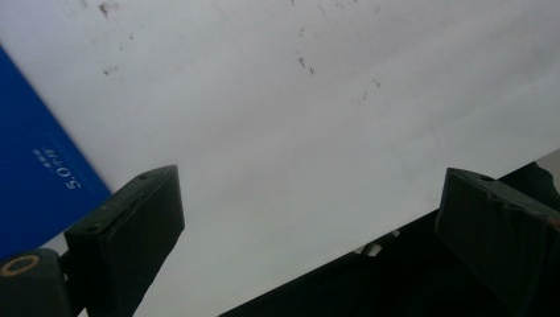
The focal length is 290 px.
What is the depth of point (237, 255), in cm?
24.7
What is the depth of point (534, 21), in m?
0.216
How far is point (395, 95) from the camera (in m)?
0.224
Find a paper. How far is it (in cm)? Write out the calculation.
Position in the image: (278, 119)
Edge pixels: (87, 158), (536, 158)
Apparent size = 536 - 87 = 449 px
Physical size ≈ 36.8 cm
Distance = focal length * physical size / apparent size = 290 * 36.8 / 449 = 23.8 cm
